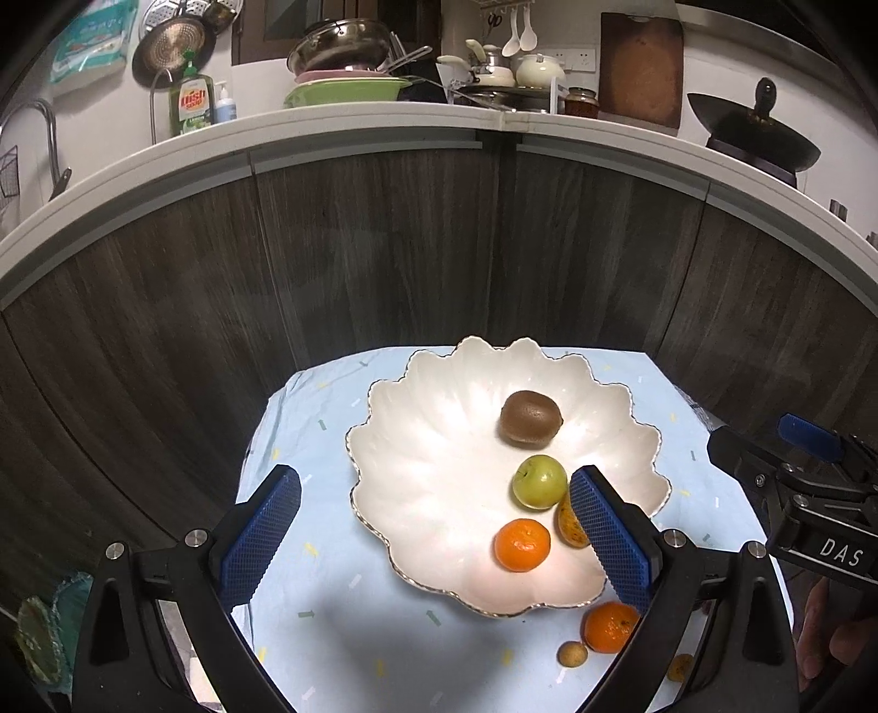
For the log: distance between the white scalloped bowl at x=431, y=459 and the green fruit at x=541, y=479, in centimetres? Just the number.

11.3

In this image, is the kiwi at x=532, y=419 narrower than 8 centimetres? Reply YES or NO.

YES.

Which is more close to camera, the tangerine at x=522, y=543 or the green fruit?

tangerine

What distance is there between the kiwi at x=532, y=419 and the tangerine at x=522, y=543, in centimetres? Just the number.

12.4

